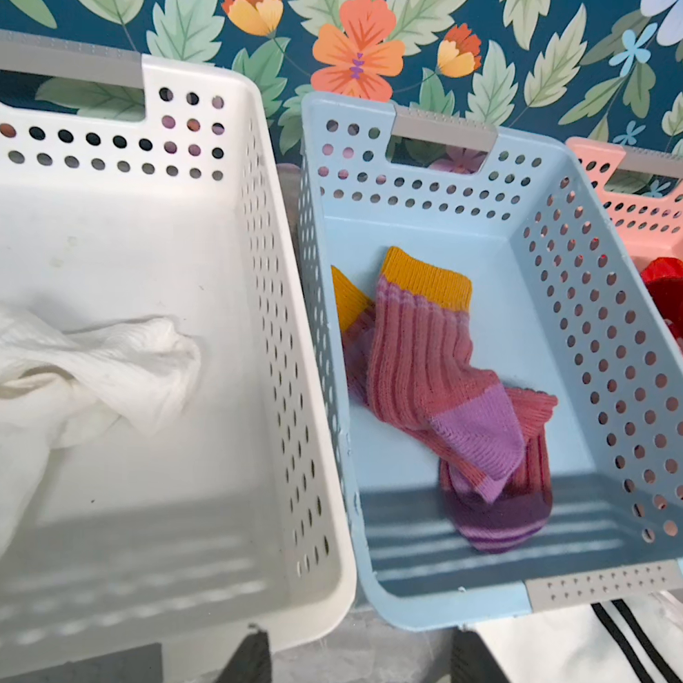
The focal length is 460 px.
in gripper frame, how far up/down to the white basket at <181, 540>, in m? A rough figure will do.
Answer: 0.08 down
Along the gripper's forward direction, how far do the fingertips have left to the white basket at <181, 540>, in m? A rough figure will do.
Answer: 0.11
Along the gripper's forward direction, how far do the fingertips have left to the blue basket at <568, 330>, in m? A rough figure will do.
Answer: 0.27
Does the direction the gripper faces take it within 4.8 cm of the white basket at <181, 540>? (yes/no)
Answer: No.
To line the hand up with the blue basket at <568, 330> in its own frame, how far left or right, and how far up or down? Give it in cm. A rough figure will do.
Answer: 15 to the right and 3 down
